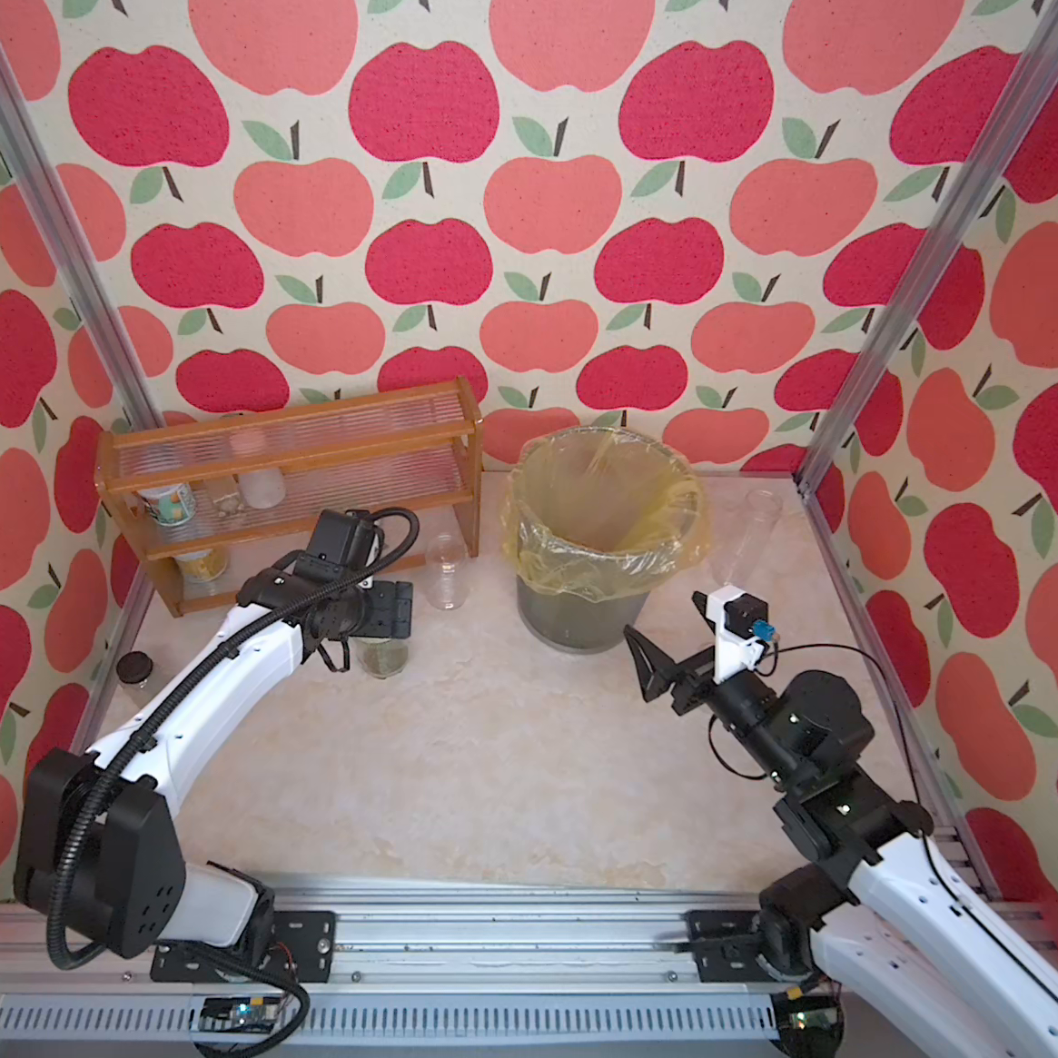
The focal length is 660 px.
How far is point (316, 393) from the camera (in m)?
1.14
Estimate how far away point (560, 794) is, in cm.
87.0
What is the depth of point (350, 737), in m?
0.92
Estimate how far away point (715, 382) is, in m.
1.13
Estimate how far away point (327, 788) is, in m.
0.88
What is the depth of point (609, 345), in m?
1.08
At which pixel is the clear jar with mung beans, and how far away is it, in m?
(446, 554), 0.993 m
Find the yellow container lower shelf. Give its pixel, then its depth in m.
(206, 564), 1.023 m
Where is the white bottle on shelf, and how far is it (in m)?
(262, 488), 0.971 m
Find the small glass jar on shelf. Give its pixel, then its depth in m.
(232, 510), 0.964 m
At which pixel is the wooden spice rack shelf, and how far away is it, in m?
(180, 497), 0.930 m
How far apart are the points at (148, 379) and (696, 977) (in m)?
1.15
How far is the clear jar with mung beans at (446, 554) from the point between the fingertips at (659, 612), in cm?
35.6
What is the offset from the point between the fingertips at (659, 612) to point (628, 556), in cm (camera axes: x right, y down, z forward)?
-2.4, -6.1, 4.0
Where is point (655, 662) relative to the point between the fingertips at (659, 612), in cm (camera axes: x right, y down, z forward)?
-2.9, 4.1, -7.8
